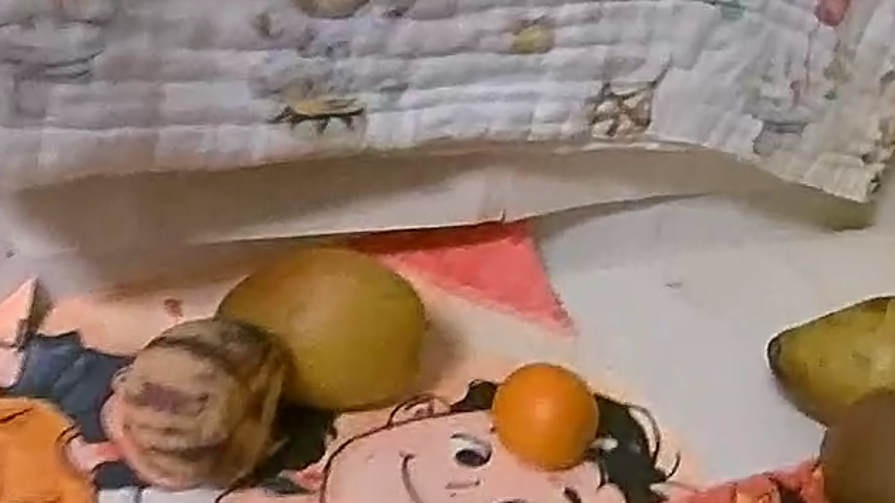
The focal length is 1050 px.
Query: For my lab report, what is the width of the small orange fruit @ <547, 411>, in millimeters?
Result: The small orange fruit @ <547, 411>: about 35 mm.
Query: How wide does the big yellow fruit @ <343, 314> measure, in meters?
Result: Something like 0.063 m.
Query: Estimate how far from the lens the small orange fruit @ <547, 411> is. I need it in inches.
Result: Close to 13.3 in.
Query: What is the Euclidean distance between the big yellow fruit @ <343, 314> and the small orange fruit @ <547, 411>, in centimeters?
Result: Close to 7.3 cm.
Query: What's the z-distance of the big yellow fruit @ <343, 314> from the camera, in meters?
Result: 0.341 m or so.
